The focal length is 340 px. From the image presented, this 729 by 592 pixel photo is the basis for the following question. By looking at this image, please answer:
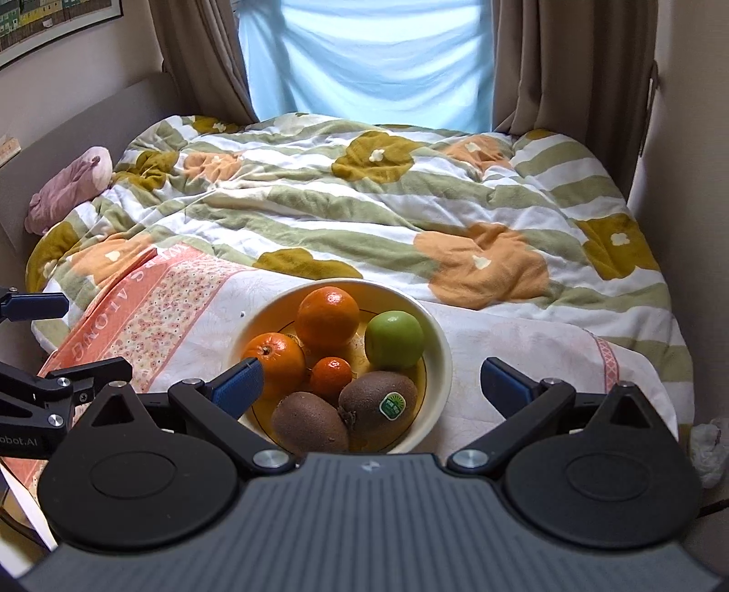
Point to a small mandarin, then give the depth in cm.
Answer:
(331, 375), 26.5 cm

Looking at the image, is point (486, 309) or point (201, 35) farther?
point (201, 35)

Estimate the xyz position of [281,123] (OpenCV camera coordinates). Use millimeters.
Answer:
(-357, -642, 1258)

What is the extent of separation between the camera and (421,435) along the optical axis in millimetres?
225

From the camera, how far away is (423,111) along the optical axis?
1.322 meters

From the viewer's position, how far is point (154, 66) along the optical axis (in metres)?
1.213

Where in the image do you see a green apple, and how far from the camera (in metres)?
[394,339], 0.272 metres

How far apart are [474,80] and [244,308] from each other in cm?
130.3

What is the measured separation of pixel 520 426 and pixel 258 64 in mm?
1781

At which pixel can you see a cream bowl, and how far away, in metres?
(438, 350), 0.282 metres

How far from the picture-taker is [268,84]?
1.421 metres

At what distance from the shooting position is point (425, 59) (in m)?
1.175

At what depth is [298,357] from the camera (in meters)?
0.276

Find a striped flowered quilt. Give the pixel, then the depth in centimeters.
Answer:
(365, 205), 80.8 centimeters

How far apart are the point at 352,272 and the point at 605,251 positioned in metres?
0.578

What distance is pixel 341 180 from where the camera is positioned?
916 mm

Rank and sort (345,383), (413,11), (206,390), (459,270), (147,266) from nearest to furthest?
1. (206,390)
2. (345,383)
3. (147,266)
4. (459,270)
5. (413,11)

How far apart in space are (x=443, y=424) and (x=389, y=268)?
419mm

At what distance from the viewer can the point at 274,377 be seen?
0.260 meters

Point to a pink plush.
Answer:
(69,186)

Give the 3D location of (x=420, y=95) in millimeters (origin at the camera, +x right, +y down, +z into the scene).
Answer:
(219, -784, 1283)

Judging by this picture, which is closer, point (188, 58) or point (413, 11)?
point (413, 11)
